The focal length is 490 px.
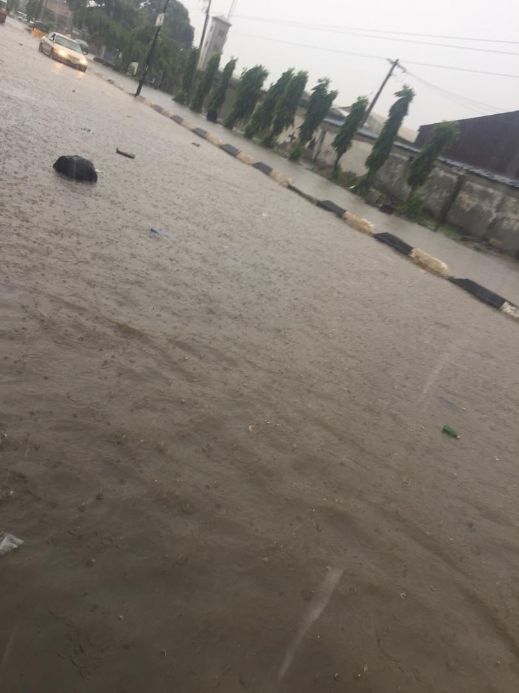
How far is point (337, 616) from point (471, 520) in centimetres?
144

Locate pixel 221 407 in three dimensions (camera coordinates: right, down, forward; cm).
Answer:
(-25, 39, 314)

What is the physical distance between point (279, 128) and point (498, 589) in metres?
31.8

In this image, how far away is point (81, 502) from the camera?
208cm

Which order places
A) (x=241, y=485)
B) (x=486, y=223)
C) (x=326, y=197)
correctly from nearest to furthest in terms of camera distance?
(x=241, y=485) < (x=326, y=197) < (x=486, y=223)

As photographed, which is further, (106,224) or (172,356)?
(106,224)

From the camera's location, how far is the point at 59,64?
78.0ft

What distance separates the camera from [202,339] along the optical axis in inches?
151

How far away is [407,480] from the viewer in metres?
3.22

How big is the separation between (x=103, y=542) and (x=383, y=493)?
1737mm

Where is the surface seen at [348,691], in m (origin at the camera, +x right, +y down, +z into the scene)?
(0.33, 1.27, 1.80)

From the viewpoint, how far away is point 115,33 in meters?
46.3

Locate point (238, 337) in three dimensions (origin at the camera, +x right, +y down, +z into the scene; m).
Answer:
(-0.18, -0.07, 4.11)

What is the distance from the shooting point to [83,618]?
167cm

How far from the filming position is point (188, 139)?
691 inches

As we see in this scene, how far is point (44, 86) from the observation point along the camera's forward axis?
45.0 ft

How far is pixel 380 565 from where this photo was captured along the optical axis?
246cm

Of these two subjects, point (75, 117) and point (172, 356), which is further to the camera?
point (75, 117)

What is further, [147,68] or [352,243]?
[147,68]

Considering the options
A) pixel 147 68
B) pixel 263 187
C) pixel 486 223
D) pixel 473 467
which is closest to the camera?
pixel 473 467

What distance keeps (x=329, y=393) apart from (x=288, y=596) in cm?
196

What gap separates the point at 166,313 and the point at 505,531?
2.87m

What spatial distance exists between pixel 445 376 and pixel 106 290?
3596 millimetres
